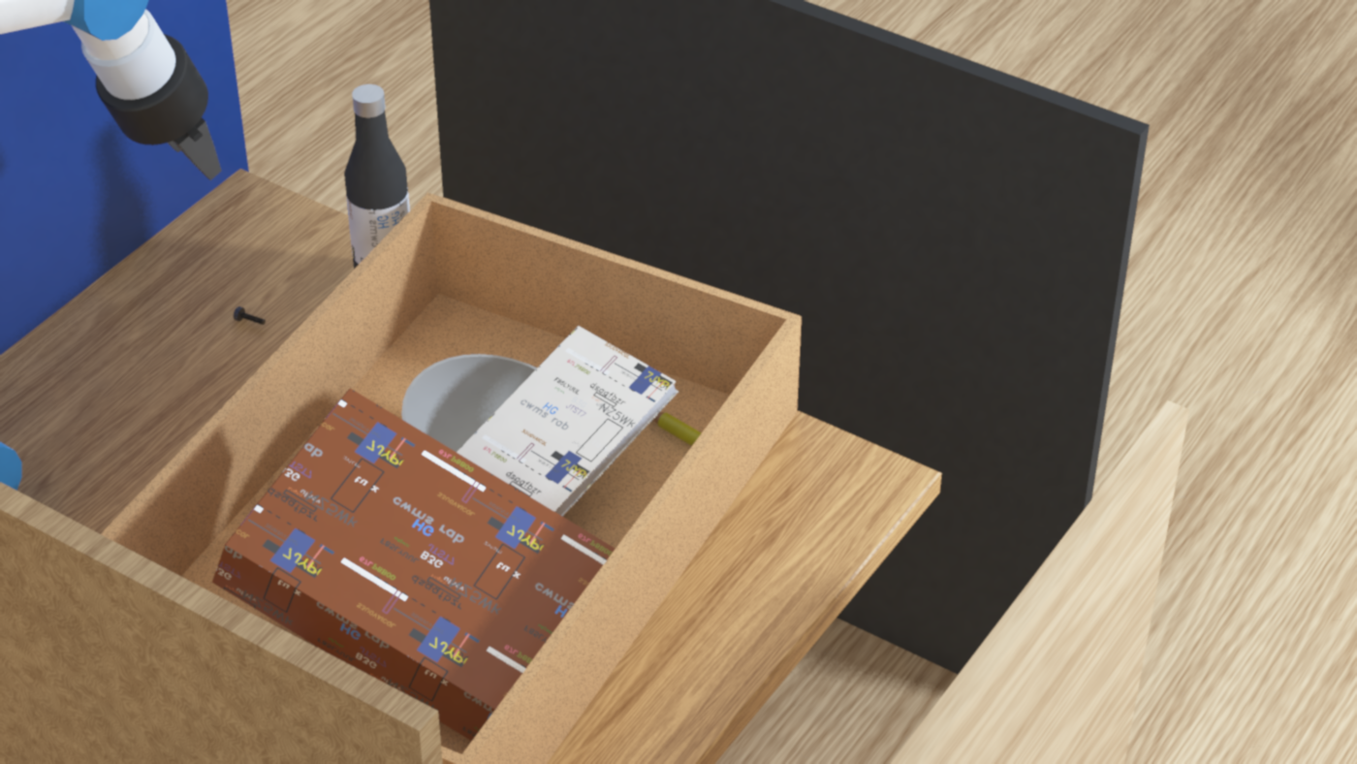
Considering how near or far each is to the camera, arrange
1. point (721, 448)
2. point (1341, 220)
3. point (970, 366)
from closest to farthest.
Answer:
point (721, 448) < point (970, 366) < point (1341, 220)

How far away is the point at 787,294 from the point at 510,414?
0.644 m

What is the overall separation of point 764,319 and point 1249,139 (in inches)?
69.09

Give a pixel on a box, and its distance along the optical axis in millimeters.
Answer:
(409, 562), 2172 millimeters

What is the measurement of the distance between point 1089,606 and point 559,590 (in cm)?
44.4

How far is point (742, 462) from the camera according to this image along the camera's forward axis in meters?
2.373

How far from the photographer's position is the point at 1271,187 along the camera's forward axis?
12.644ft

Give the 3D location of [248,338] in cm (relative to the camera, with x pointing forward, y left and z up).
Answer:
(255.0, 42.0, 4.2)

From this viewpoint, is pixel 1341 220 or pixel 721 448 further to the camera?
pixel 1341 220

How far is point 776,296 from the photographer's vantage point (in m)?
2.935

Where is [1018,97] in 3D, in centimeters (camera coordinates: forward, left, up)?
(257.4, -33.5, 28.1)

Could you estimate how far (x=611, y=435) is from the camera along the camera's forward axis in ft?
7.617

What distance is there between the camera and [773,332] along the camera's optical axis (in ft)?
7.902

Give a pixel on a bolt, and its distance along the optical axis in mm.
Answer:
(243, 315), 2562 mm

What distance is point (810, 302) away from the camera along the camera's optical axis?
9.546 feet

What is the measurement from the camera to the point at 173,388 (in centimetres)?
249.5

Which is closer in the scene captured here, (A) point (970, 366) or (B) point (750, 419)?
(B) point (750, 419)

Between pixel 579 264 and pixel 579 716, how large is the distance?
0.486 m

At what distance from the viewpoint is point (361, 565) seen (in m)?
2.155
